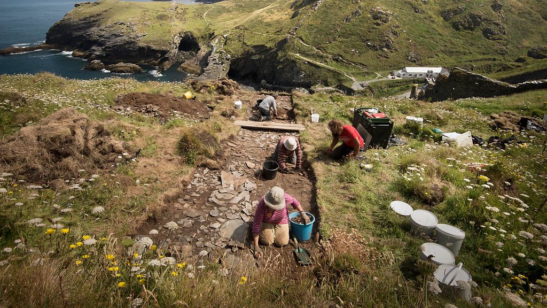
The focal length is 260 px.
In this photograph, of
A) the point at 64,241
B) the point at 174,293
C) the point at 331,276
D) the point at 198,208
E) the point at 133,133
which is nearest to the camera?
the point at 174,293

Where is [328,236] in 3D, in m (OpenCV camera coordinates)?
(1.06, 1.57, 4.94)

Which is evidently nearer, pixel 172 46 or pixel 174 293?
pixel 174 293

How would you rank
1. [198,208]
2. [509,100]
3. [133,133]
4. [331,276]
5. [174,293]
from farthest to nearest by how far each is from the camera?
[509,100] > [133,133] > [198,208] > [331,276] > [174,293]

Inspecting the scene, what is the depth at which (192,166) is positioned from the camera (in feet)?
23.8

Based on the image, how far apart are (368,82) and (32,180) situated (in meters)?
62.1

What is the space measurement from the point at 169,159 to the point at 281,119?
6.55 meters

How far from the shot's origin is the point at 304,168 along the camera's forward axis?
7.96m

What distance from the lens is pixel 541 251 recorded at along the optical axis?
313 cm

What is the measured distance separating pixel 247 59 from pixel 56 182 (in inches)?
2722

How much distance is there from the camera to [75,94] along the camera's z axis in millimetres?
11047

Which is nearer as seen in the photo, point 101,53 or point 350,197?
point 350,197

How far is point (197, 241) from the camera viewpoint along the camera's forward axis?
4.98 meters

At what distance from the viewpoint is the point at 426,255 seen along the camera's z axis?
12.3ft

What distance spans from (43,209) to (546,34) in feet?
382

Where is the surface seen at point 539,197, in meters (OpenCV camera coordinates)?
(5.25, 0.86, 5.09)

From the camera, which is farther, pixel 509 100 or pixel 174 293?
pixel 509 100

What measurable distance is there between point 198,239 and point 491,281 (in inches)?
186

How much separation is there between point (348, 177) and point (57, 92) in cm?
1294

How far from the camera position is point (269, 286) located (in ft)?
9.96

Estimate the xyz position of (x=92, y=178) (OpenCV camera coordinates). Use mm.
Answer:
(-3741, 514, 5336)

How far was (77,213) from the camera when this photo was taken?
4.50m

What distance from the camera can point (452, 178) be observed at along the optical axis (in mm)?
6211
